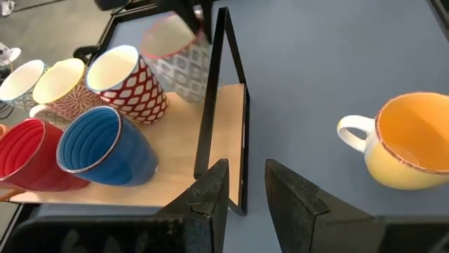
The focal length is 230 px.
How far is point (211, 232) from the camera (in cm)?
5.7
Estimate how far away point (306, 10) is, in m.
0.489
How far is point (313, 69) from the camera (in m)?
0.409
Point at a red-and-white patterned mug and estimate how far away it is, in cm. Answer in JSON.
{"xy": [121, 78], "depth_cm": 29.1}
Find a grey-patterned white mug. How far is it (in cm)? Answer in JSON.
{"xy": [187, 62], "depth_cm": 27.8}
